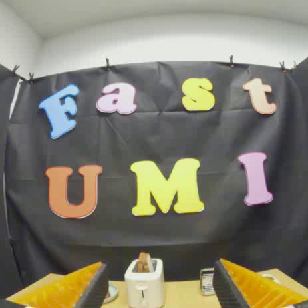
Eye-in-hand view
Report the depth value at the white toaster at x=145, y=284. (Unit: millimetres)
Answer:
572 mm
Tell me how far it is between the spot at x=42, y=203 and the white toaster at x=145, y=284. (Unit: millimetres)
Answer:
746 mm
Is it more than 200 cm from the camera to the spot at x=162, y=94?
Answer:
no
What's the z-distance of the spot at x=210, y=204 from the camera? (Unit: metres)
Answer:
0.990 m
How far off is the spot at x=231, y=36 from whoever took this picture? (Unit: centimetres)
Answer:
149.8 cm
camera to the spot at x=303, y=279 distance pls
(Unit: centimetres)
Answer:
83.9 cm
